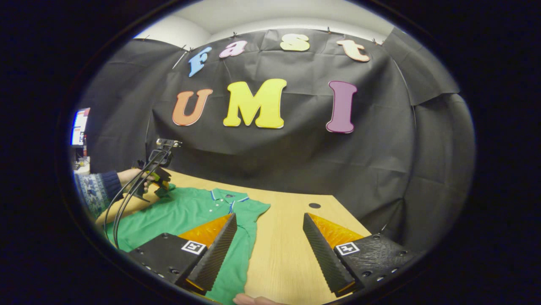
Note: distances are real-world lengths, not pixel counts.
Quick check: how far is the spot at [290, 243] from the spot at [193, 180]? approximately 665 millimeters
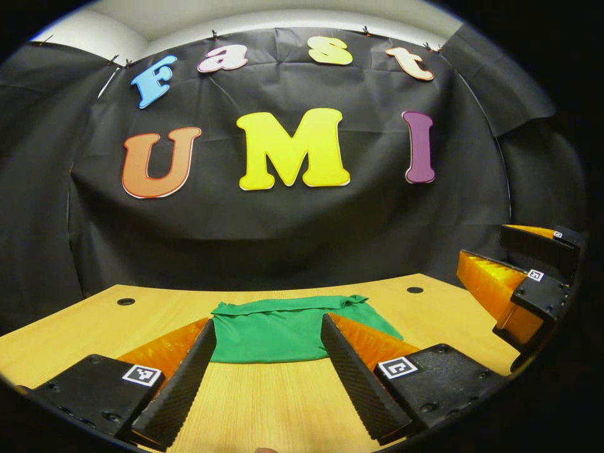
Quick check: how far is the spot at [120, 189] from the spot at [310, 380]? approximately 736 millimeters
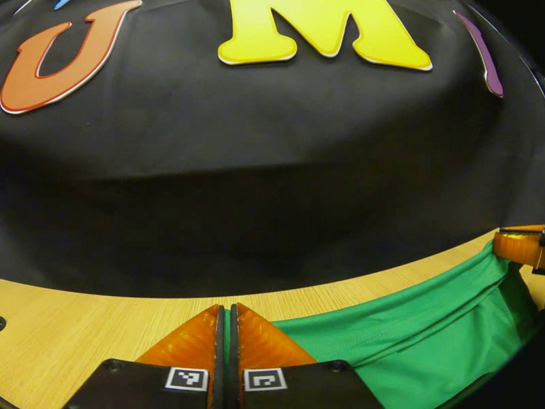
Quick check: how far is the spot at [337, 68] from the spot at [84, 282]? approximately 632 millimeters
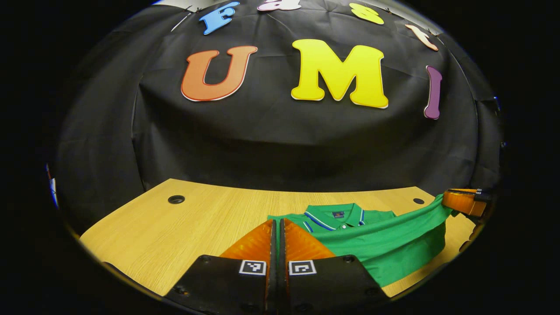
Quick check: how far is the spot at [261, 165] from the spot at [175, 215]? approximately 303 millimeters
